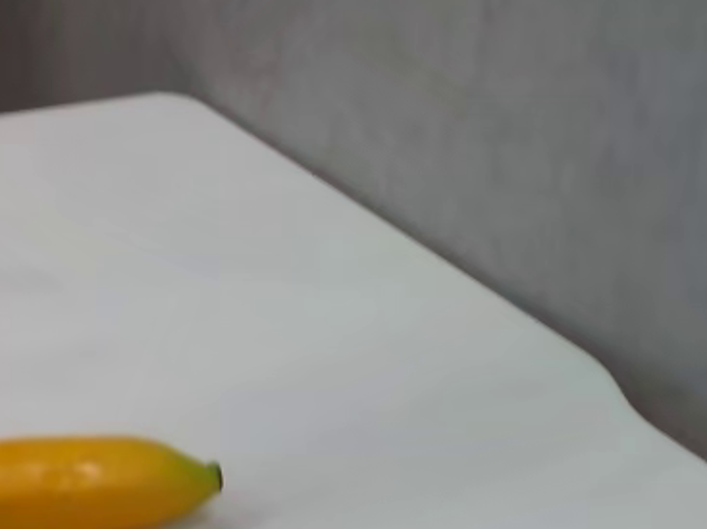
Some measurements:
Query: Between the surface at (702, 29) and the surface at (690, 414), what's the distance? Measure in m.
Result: That's roughly 0.201 metres.
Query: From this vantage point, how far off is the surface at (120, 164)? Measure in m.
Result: It's 0.746 metres away.
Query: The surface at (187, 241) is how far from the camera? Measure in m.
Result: Its depth is about 0.677 metres.
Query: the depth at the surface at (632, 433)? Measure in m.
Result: Depth: 0.596 metres.
